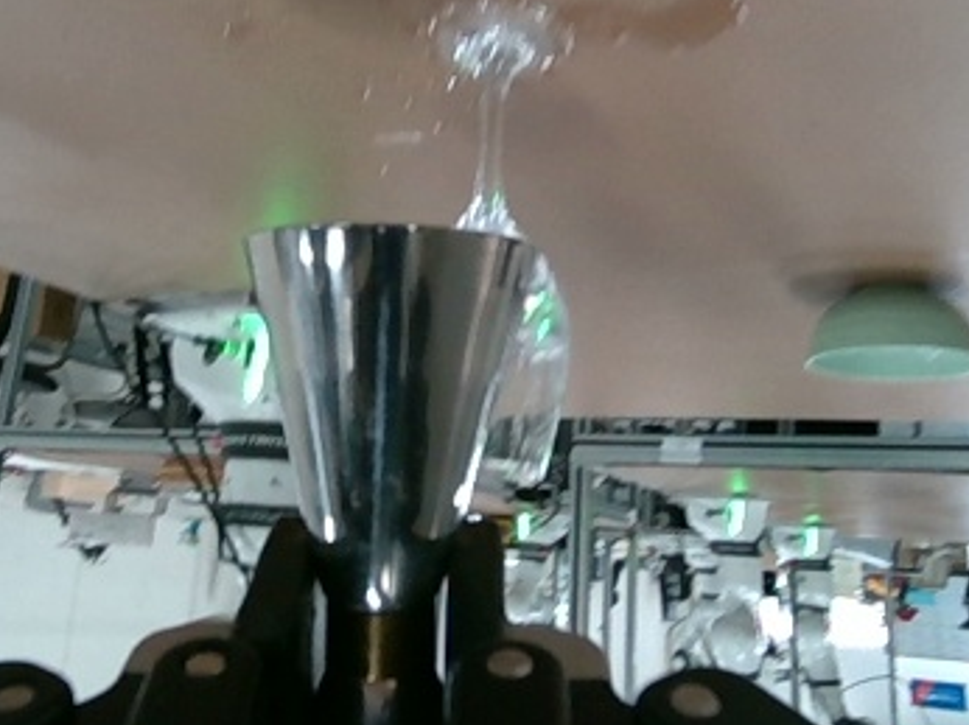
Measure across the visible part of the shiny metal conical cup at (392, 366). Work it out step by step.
True size ≈ 4.8 cm
Edge pixels: (392, 228), (392, 608)
Size in the image = 608 - 228 = 380 px
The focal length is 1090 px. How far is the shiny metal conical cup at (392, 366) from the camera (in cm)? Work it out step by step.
Distance = focal length * true size / size in the image = 1090 * 4.8 / 380 = 13.8 cm
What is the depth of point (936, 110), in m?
0.539
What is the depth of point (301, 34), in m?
0.510
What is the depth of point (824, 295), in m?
0.890
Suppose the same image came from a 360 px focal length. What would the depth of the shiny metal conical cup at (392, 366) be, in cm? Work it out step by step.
Distance = focal length * true size / size in the image = 360 * 4.8 / 380 = 4.5 cm
